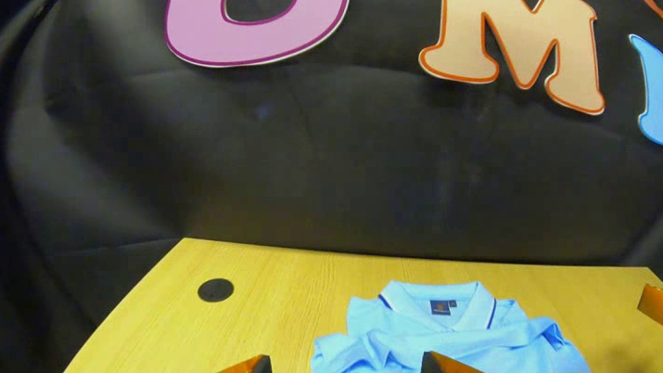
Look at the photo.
the wooden table near (165, 336) z-depth (centimeters)	26.5
the point at (463, 116) z-depth (centimeters)	36.8
the point at (209, 212) z-depth (centimeters)	46.6
the point at (322, 147) z-depth (centimeters)	40.9
the point at (571, 155) z-depth (centimeters)	35.5
the point at (299, 241) z-depth (centimeters)	46.2
straight-line distance the point at (209, 212) to the wooden table near (165, 336) (centimeters)	24.6
